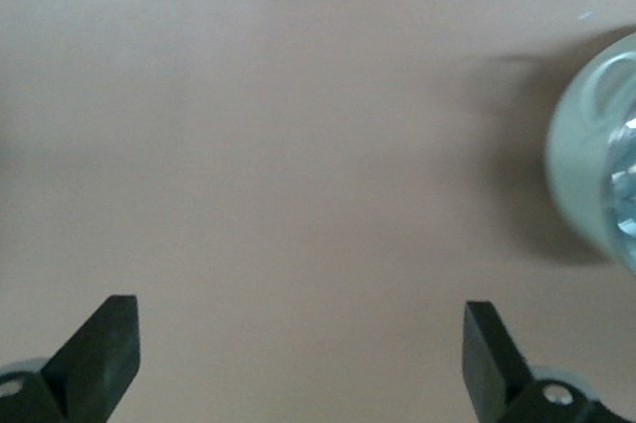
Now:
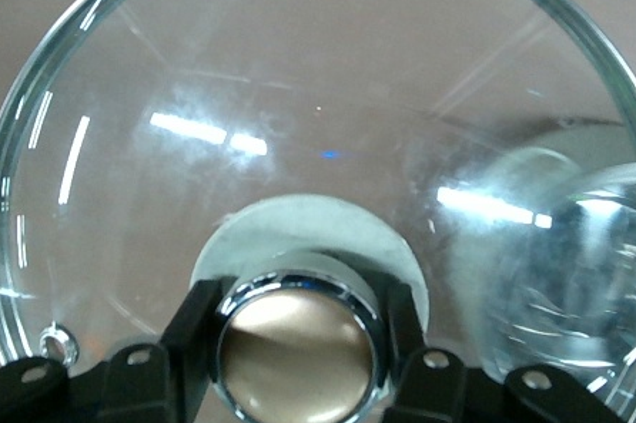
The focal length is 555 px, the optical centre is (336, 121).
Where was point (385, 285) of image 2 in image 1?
moved
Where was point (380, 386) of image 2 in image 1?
moved
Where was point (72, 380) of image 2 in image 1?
on the gripper
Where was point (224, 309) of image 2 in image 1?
moved
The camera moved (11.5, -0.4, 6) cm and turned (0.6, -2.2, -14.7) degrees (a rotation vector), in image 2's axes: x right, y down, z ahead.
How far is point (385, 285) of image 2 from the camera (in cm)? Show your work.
In image 1: it moved, so can't triangulate
Estimated depth ~ 15.6 cm
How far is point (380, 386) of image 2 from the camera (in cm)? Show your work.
In image 1: it moved, so can't triangulate
Estimated depth ~ 13.5 cm
